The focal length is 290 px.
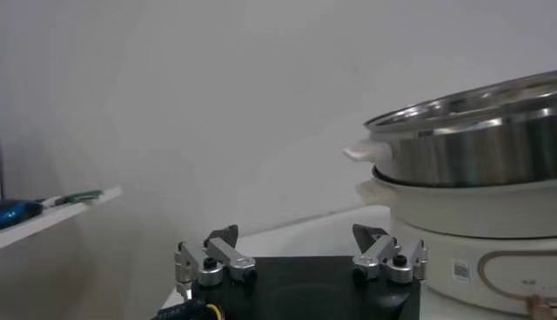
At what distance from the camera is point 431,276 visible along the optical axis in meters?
0.337

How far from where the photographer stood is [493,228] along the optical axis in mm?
274

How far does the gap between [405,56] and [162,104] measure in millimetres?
584

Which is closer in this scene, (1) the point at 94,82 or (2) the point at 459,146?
(2) the point at 459,146

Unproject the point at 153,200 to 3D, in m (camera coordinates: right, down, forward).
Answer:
(-0.333, 0.098, 0.744)

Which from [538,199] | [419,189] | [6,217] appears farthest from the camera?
[6,217]

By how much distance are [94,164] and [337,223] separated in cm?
63.2

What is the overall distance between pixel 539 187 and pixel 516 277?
92mm

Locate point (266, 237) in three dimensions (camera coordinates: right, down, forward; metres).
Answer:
(-0.034, 0.175, 0.666)

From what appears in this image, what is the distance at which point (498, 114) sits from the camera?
248mm

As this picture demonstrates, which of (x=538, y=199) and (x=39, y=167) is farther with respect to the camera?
(x=39, y=167)

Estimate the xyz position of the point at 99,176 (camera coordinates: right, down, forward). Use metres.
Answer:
(-0.474, 0.035, 0.741)

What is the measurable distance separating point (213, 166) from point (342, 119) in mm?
336

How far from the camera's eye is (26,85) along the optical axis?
0.711m

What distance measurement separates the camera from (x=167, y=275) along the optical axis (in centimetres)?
78.1

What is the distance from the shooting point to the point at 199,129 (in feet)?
2.309

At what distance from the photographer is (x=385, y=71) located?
0.653 metres

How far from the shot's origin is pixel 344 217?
0.666m

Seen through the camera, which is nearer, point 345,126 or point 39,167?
point 345,126

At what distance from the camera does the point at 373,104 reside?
66.8 centimetres

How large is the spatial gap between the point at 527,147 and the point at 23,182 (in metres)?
1.036

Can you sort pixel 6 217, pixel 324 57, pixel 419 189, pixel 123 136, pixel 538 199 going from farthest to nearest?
pixel 123 136, pixel 324 57, pixel 6 217, pixel 419 189, pixel 538 199

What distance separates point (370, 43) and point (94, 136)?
0.713 metres
